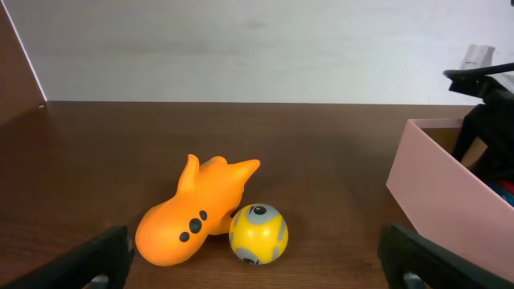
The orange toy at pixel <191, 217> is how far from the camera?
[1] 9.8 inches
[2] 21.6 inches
1
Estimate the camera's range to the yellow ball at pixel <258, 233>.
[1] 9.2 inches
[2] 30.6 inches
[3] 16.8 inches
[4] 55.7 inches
1
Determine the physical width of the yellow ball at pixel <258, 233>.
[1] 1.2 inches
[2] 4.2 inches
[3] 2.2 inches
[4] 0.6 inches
3
